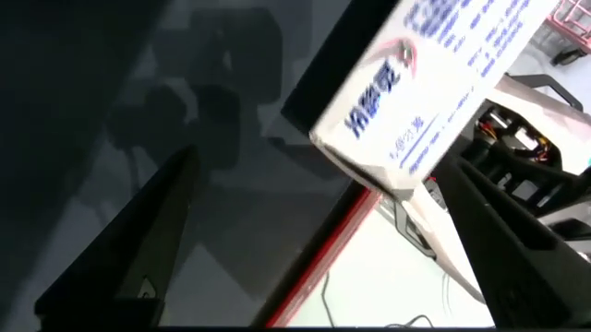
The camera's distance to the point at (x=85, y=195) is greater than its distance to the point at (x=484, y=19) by 3 inches.
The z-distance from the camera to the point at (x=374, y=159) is 4 inches.
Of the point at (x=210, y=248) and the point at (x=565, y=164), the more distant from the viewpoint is the point at (x=565, y=164).
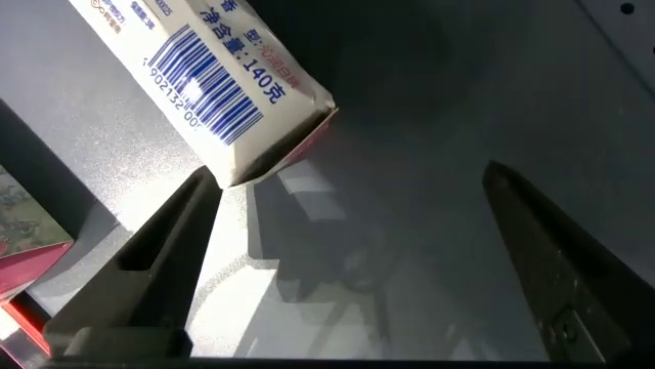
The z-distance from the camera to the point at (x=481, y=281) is 7 inches.
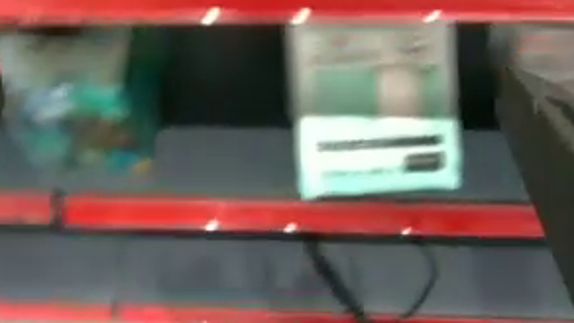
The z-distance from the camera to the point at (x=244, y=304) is 39 inches.
